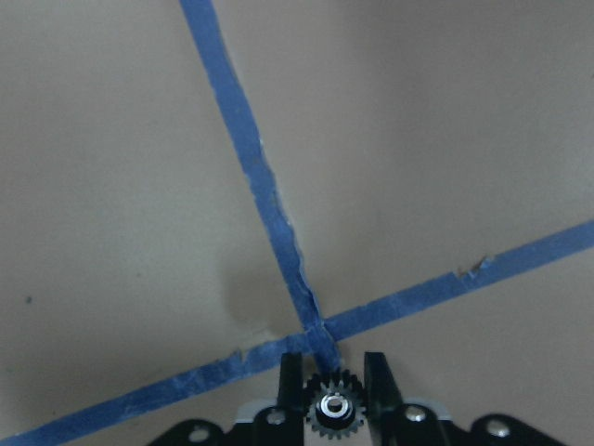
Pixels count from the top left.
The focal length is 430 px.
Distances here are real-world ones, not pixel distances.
est. distance the point at <102, 418> to the point at <300, 72>: 15 cm
depth of the point at <102, 418>: 16 cm
depth reading for the point at <207, 95>: 15 cm
3D dist the point at <73, 285> to the point at <200, 287>: 5 cm
est. distance the point at <328, 19> to the point at <148, 125>: 7 cm
the point at <73, 285> distance to camera: 15 cm
